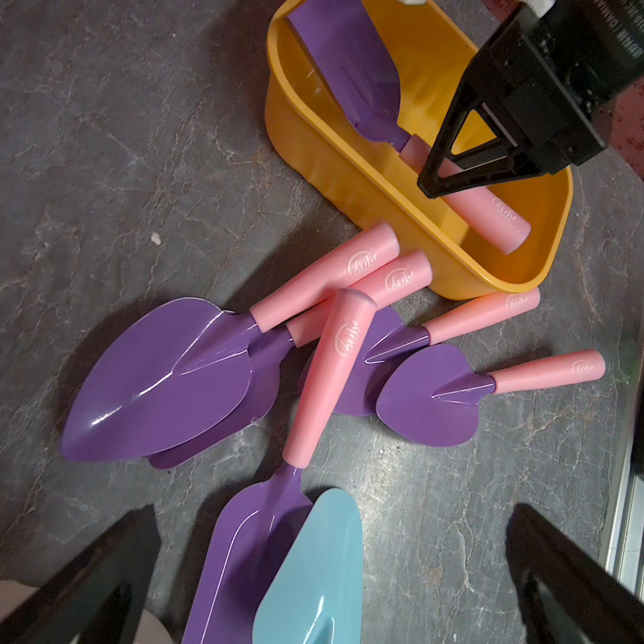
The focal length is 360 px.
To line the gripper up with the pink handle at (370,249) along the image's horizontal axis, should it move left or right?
Right.

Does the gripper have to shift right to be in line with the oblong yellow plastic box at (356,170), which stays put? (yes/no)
Yes.

